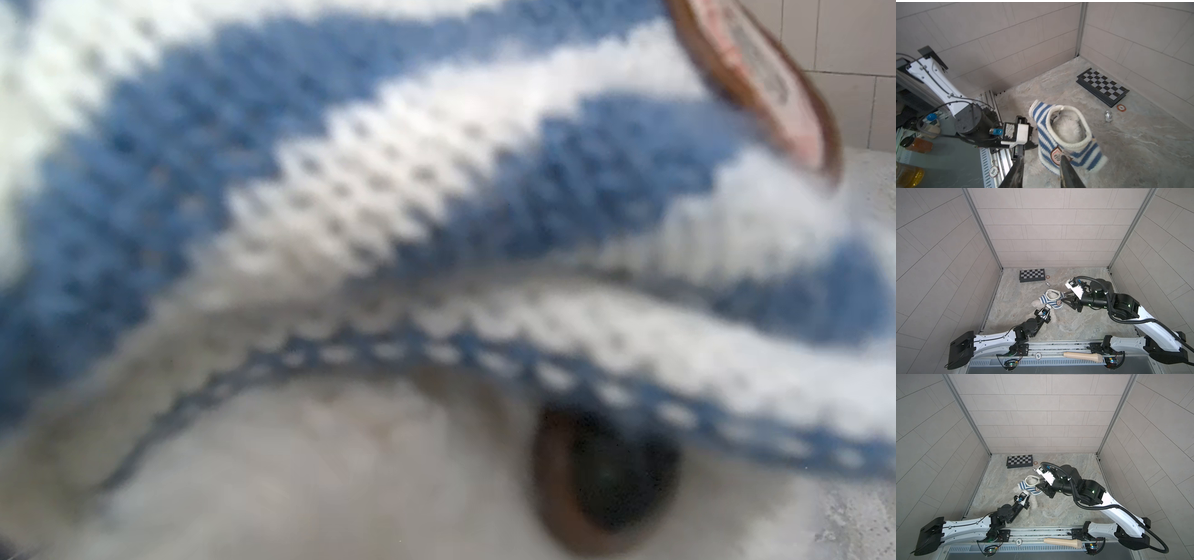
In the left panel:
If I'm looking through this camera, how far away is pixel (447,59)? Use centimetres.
4.9 cm
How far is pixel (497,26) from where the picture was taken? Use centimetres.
5.3 cm
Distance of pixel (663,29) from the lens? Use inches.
2.4 in
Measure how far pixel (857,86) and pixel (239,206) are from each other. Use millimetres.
785 mm
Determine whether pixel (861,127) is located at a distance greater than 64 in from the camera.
no
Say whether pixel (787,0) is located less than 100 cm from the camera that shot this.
yes
